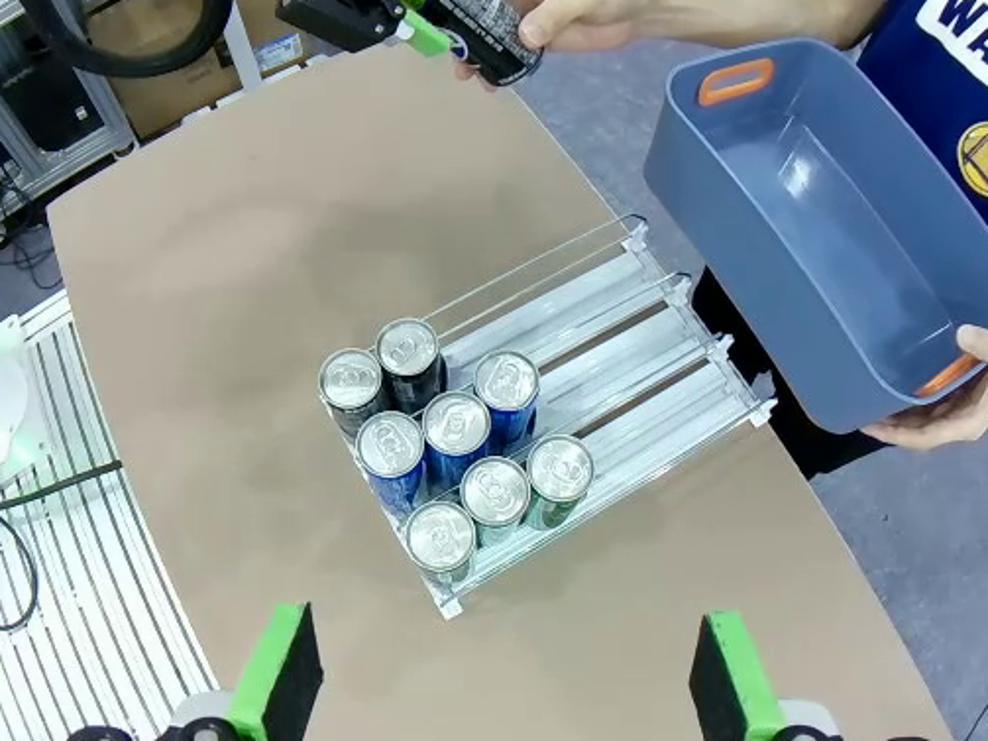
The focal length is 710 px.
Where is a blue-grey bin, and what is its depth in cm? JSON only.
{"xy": [845, 244], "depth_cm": 51.4}
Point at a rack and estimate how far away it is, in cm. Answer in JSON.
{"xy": [641, 382], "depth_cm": 69.3}
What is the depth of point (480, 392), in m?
0.543
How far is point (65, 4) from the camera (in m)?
1.260
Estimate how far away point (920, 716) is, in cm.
59.7
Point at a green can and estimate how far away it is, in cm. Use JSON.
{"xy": [562, 468], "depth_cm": 52.4}
